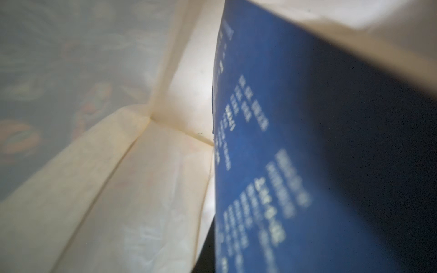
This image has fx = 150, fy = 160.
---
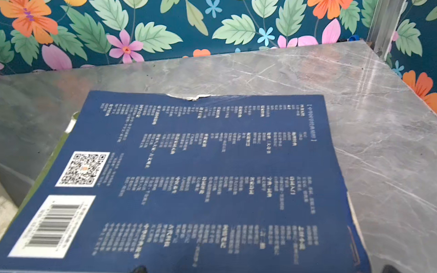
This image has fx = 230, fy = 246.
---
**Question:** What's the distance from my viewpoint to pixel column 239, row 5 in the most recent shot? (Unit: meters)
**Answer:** 0.367

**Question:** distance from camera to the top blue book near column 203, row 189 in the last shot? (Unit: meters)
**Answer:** 0.140

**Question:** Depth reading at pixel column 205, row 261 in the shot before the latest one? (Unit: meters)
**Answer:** 0.062

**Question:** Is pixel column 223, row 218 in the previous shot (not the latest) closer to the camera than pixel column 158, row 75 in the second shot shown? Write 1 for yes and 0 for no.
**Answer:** 1

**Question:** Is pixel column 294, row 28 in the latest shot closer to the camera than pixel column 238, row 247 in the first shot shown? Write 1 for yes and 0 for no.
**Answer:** 0

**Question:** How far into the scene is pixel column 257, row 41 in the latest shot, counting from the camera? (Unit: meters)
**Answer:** 0.400

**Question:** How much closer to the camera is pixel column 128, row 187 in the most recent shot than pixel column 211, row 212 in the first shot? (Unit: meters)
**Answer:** 0.062

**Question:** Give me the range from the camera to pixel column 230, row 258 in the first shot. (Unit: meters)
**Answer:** 0.057

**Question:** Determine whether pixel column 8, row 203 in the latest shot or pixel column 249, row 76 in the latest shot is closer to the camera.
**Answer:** pixel column 8, row 203 in the latest shot

